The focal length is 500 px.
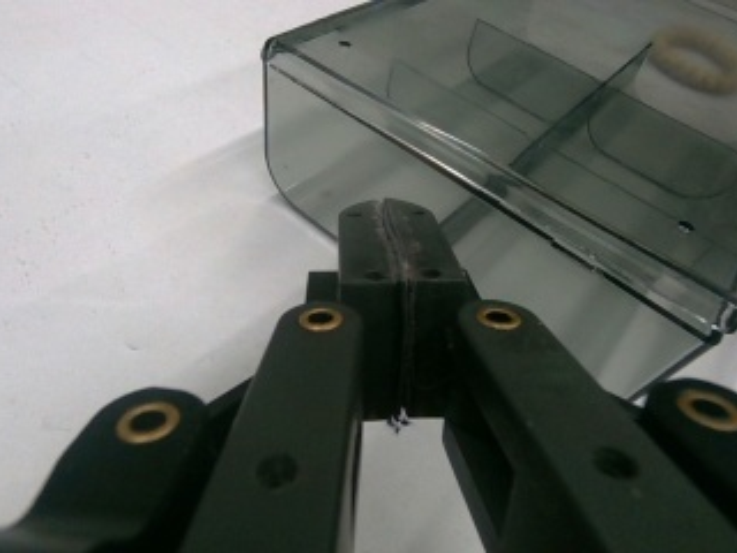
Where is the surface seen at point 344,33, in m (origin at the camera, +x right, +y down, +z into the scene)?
(-0.007, -0.073, 0.150)

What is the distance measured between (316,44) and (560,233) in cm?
8.7

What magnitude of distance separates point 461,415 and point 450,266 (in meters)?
0.025

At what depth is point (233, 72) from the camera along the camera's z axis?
0.203 m

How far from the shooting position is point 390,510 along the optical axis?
110mm

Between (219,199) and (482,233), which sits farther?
(219,199)

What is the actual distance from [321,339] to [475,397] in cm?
2.3

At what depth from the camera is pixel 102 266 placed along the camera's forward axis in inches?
5.29

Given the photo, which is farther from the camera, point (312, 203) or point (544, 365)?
point (312, 203)

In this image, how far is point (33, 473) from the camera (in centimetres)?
10.1

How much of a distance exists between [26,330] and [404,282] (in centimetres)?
9.7

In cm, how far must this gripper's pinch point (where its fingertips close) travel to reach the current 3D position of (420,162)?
2.5

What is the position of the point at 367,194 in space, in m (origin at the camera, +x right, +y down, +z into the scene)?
(0.000, -0.022, 0.135)

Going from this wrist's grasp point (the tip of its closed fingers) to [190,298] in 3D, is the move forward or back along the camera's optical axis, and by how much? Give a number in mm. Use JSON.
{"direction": "forward", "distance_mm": 25}

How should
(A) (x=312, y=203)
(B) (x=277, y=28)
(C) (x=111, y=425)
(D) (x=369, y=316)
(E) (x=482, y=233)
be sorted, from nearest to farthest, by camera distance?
(C) (x=111, y=425)
(D) (x=369, y=316)
(E) (x=482, y=233)
(A) (x=312, y=203)
(B) (x=277, y=28)

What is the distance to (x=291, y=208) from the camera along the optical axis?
16.1cm

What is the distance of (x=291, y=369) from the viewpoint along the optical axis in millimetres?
67

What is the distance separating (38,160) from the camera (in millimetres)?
154

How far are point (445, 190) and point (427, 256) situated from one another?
30 mm

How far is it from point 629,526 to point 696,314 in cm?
6.7

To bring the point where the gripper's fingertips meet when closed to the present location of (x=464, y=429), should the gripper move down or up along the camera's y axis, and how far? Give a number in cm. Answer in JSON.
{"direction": "down", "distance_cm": 2.9}

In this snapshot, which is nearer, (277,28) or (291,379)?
(291,379)

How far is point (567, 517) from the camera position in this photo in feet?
0.158

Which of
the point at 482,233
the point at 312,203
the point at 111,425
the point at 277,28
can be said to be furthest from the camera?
the point at 277,28

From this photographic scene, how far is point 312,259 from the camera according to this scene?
0.490 ft

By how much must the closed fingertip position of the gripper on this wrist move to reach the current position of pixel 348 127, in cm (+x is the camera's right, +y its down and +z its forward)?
(-0.7, -3.2, 1.6)

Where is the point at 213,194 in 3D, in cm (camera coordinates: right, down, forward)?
(-5.0, -2.6, 15.9)
